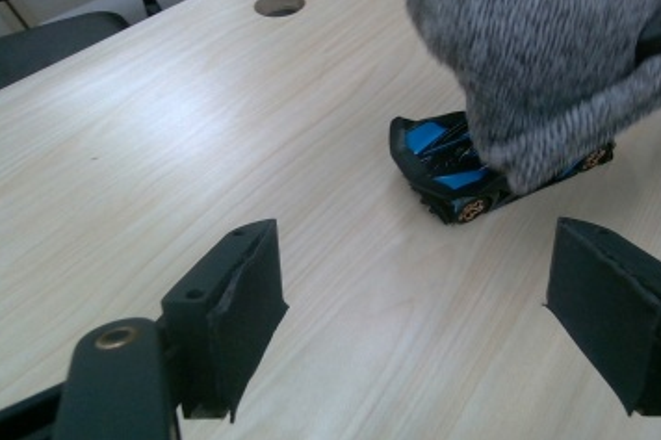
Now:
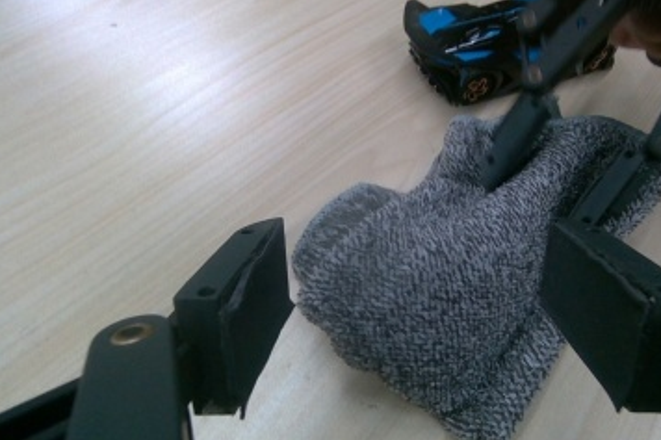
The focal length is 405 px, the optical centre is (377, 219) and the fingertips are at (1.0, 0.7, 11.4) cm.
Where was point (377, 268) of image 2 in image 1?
out of view
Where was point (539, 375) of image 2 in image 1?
out of view
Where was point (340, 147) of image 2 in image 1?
[333, 291]
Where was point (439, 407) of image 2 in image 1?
out of view
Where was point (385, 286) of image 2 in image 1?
out of view
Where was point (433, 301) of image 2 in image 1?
out of view
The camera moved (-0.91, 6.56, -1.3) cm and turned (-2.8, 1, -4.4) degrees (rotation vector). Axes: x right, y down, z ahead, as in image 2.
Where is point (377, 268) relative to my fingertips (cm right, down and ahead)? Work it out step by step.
Same point in image 1: out of view, so can't triangulate
Depth by eye ≈ 14.2 cm
Right of the camera = (x − centre x) × depth / focal length = (377 − 377) × 14.2 / 405 = 0.0 cm
Down from the camera = (y − centre y) × depth / focal length = (268 − 219) × 14.2 / 405 = 1.7 cm
Offset = (right, down, depth) − fingertips = (0.0, 1.7, 14.2) − (1.0, 0.7, 11.4) = (-1.0, 1.0, 2.8) cm
Between the fingers? no
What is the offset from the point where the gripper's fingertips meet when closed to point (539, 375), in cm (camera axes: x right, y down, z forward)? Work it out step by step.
Same point in image 1: out of view, so can't triangulate
Depth by eye ≈ 15.1 cm
Right of the camera = (x − centre x) × depth / focal length = (539 − 377) × 15.1 / 405 = 6.0 cm
Down from the camera = (y − centre y) × depth / focal length = (375 − 219) × 15.1 / 405 = 5.8 cm
Offset = (right, down, depth) − fingertips = (6.0, 5.8, 15.1) − (1.0, 0.7, 11.4) = (5.0, 5.1, 3.7) cm
Between the fingers? no
